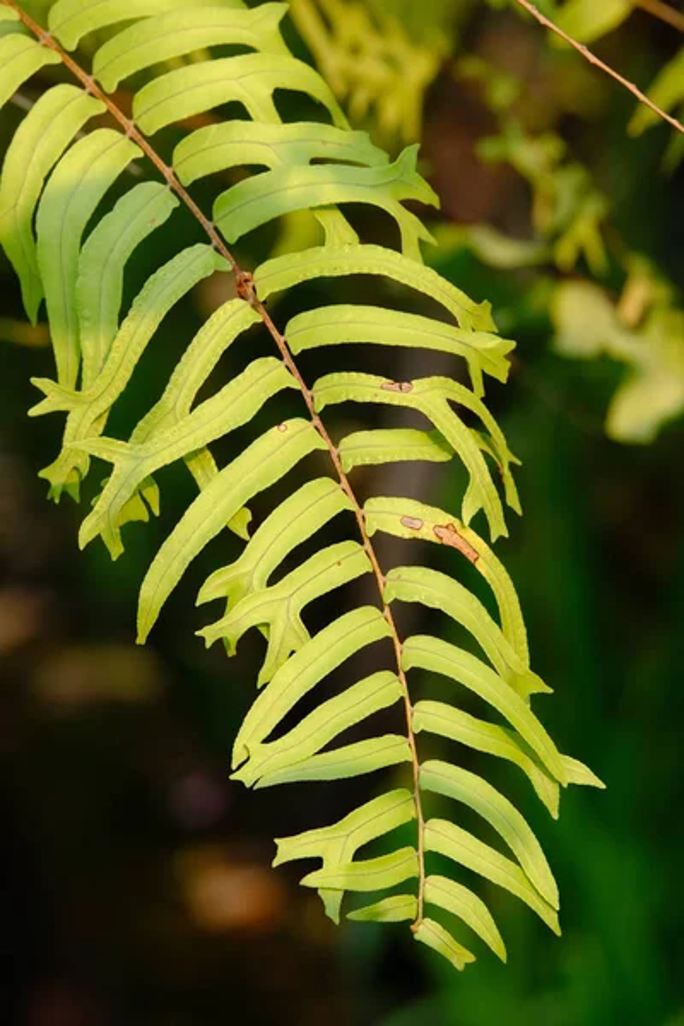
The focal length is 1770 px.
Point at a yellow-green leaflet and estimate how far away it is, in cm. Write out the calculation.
Position in the image: (67, 231)
Endpoints: (57, 378), (98, 129)
Size in the image = √((98 − 57)² + (378 − 129)²) = 252 px
Physical size ≈ 6.5 cm
Depth = focal length × physical size / size in the image = 1770 × 6.5 / 252 = 45.7 cm
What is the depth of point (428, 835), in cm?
43.9
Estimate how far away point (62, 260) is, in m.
0.45
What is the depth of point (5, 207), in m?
0.46
